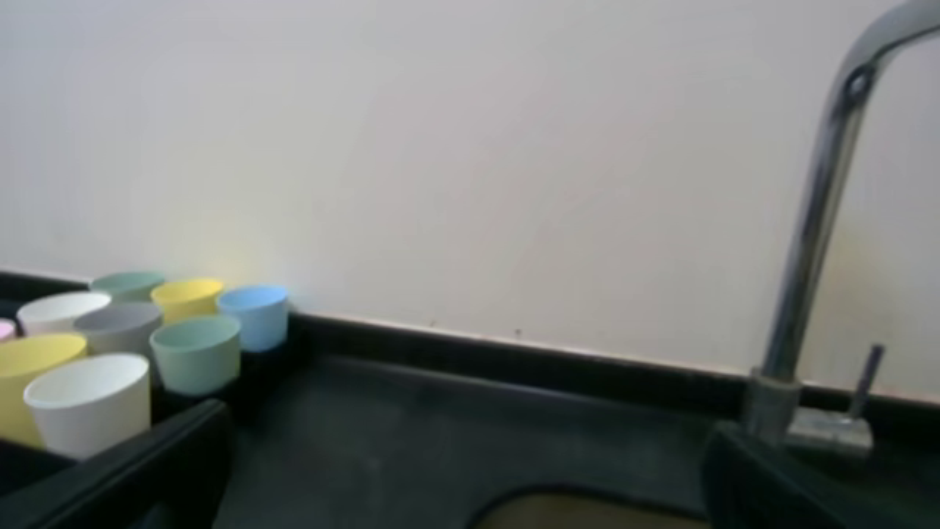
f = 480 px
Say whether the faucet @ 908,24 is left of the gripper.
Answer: No
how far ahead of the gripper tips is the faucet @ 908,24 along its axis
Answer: About 0.244 metres
